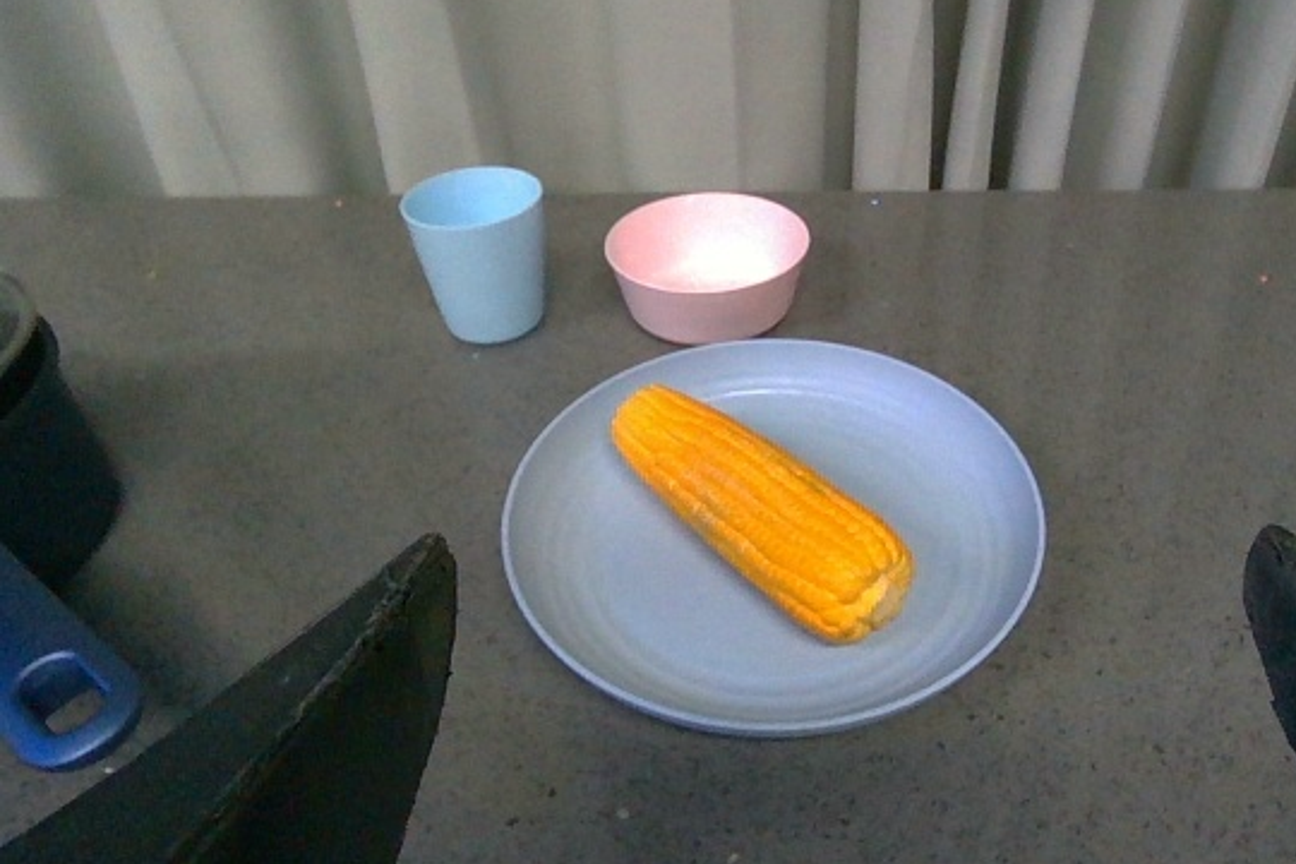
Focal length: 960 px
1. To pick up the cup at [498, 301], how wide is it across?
About 6.5 centimeters.
